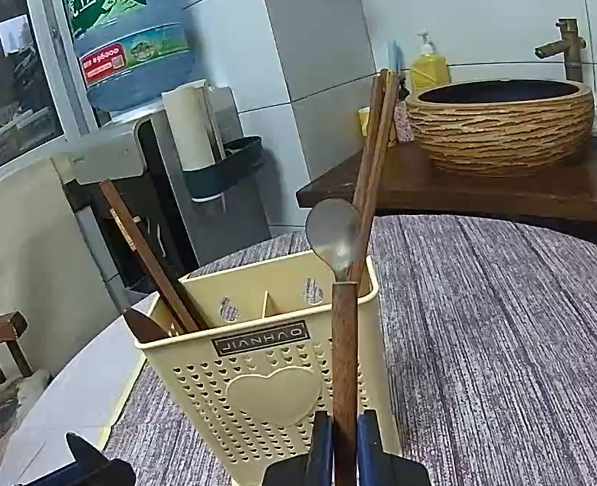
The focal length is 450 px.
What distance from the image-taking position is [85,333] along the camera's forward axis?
3.487 feet

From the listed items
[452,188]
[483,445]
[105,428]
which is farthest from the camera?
[452,188]

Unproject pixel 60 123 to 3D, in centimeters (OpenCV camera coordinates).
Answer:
(-62.8, -33.2, 103.4)

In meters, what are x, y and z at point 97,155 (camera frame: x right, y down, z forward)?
(-0.444, -0.203, 0.908)

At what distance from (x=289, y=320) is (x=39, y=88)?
1.125m

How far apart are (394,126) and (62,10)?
950mm

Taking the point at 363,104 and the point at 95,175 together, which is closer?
the point at 95,175

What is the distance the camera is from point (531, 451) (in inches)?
10.38

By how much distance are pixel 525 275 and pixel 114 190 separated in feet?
1.398

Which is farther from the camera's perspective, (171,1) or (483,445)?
(171,1)

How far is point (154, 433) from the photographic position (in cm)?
38.7

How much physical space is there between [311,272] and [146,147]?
656 millimetres

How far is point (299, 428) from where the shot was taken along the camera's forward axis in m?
0.269

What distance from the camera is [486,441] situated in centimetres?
28.6

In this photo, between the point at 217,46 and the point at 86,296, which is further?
the point at 86,296

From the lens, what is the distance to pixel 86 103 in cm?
107.2

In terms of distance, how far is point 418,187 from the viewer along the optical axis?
792 mm

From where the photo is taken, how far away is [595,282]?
413 mm

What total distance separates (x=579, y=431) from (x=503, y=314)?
0.161m

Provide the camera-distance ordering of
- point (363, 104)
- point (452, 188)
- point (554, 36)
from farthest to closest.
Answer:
point (363, 104) → point (554, 36) → point (452, 188)

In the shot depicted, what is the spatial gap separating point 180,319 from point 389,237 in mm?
398

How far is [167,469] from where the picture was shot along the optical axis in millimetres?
341

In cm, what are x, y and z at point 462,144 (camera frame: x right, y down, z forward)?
(27.9, -17.7, 72.9)
